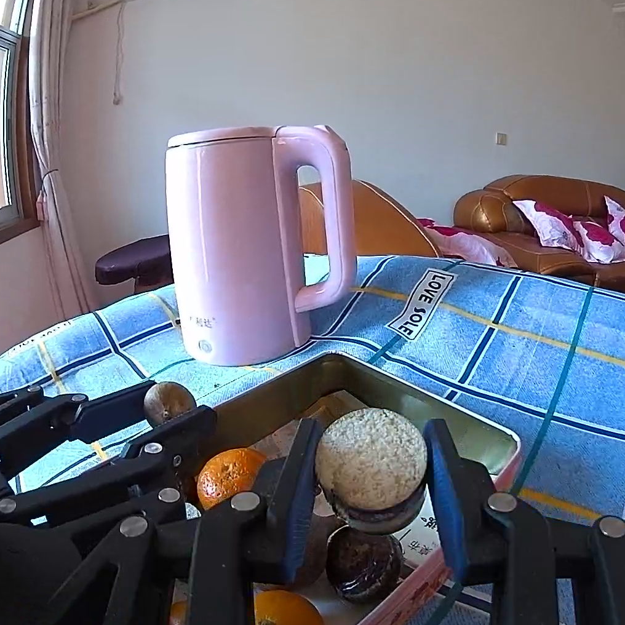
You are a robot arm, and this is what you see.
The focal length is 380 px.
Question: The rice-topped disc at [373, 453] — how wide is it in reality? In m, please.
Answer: 0.031

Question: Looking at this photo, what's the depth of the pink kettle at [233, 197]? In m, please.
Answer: 0.288

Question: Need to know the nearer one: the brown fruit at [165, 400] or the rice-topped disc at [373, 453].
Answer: rice-topped disc

